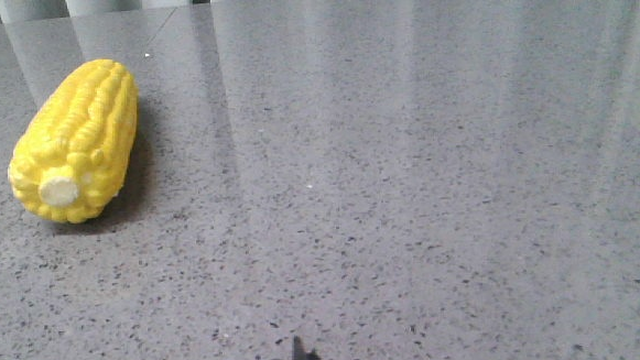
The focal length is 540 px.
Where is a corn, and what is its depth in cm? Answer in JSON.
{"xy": [69, 162], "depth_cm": 23.9}
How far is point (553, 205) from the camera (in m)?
0.24
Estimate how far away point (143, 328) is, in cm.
20.0
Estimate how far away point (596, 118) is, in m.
0.30
